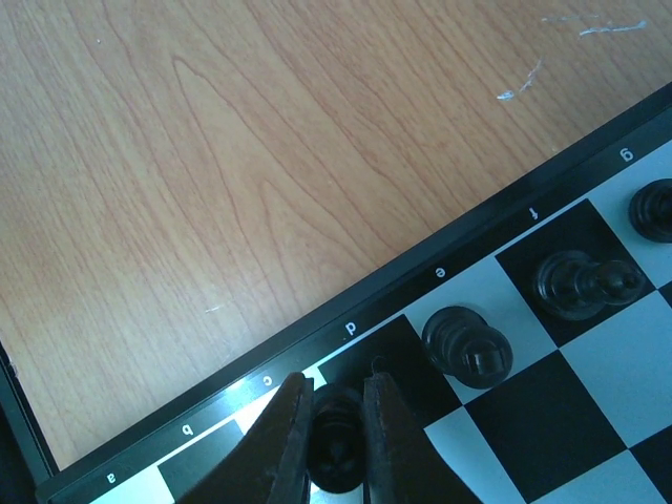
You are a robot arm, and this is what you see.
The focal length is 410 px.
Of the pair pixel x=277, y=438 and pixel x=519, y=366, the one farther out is pixel x=519, y=366.
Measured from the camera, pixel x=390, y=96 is 0.148m away.
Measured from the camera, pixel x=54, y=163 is 0.167m away.
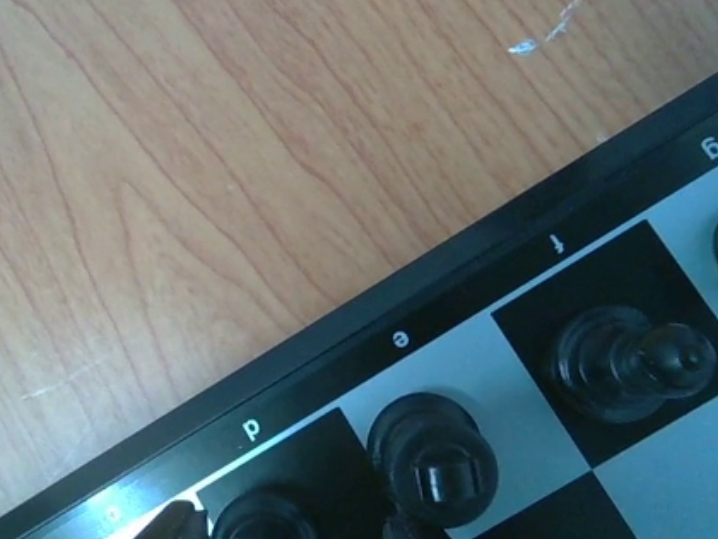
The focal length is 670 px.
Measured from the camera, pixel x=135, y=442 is 0.123m away.
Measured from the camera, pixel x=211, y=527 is 0.119m away.
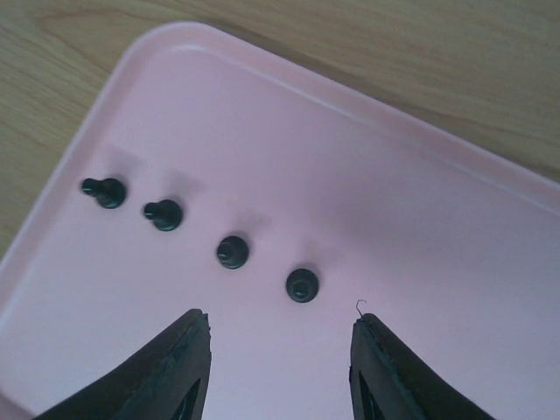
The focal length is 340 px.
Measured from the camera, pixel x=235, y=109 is 0.176m away.
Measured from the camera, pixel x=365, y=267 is 0.162m away.
